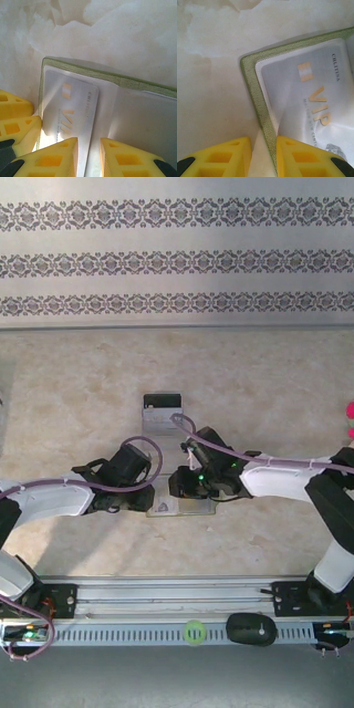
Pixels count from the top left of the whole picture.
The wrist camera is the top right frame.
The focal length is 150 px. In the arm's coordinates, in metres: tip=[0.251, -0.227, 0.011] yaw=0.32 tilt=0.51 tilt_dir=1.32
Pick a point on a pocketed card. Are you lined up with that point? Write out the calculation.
Pocketed card: at (319, 107)
Spot straight below the gripper: (262, 142)
Gap right in the picture ≈ 0.042 m
Gap up in the picture ≈ 0.021 m
Picture right, in the arm's axes = (cos(yaw), sin(yaw)) = (cos(0.32), sin(0.32)) = (0.949, 0.315)
Picture up, in the arm's axes = (-sin(yaw), cos(yaw)) = (-0.315, 0.949)
Move = gap right · picture right + gap up · picture up = 0.042 · (0.949, 0.315) + 0.021 · (-0.315, 0.949) = (0.033, 0.033) m
New position = tip + move = (0.251, -0.227) + (0.033, 0.033) = (0.284, -0.194) m
Length of the move = √(0.033² + 0.033²) = 0.047 m
Lined up (within 0.02 m)? 0.047 ≥ 0.02, so no
